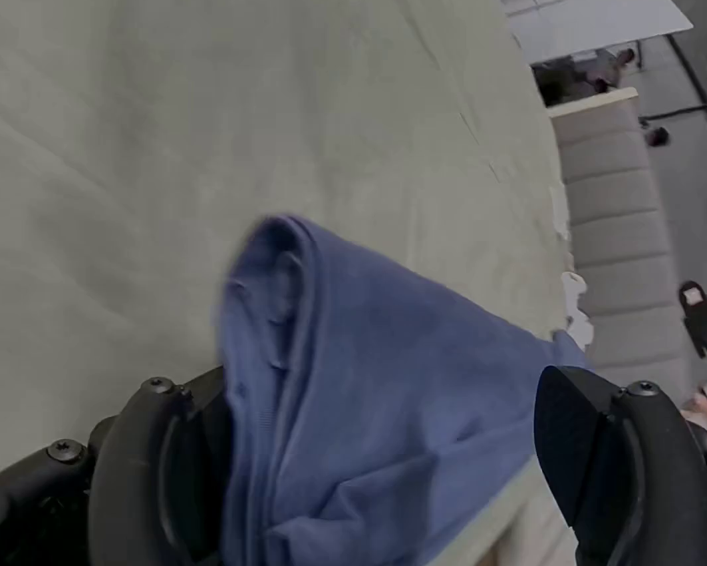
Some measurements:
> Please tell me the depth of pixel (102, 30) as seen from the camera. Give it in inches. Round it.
Roughly 3 inches
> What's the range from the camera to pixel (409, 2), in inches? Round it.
Roughly 11 inches
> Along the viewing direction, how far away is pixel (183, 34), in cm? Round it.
Roughly 11 centimetres
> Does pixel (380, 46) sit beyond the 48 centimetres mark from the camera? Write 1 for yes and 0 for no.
0
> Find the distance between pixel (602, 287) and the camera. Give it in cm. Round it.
Roughly 99 centimetres
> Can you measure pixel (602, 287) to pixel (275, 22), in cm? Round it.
Roughly 117 centimetres
